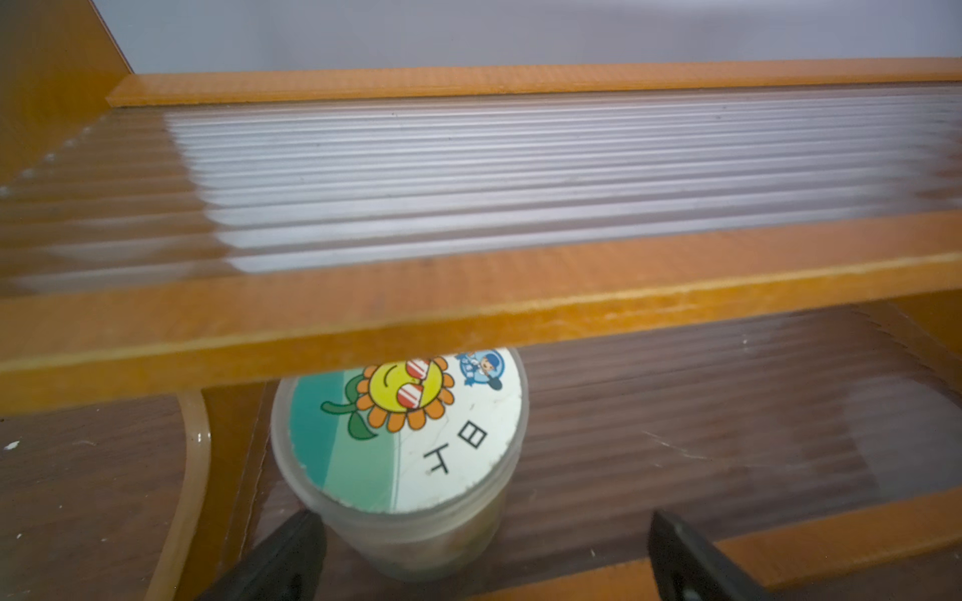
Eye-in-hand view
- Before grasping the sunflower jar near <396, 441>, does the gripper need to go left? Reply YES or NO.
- YES
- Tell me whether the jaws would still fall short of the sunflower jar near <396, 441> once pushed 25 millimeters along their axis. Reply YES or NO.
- NO
